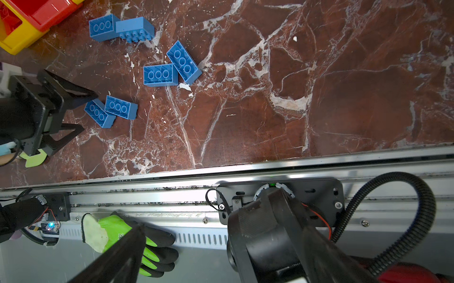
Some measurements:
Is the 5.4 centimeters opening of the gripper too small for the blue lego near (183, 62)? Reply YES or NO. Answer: NO
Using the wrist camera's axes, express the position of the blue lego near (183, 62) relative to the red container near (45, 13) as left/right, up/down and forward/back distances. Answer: 31.0 centimeters to the right, 12.5 centimeters down and 5.3 centimeters back
